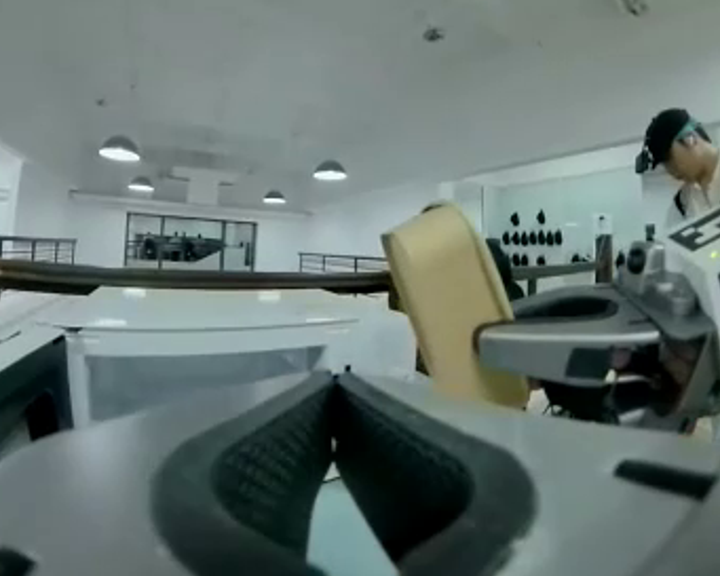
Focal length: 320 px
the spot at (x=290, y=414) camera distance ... 0.3 feet
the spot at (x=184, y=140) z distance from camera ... 13.7 feet
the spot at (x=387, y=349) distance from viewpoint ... 1.4 feet
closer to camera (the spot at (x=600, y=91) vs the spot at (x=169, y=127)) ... the spot at (x=600, y=91)
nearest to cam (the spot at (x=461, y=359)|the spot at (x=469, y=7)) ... the spot at (x=461, y=359)
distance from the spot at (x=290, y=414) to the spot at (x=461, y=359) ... 0.5 feet
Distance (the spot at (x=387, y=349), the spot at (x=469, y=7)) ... 11.1 feet
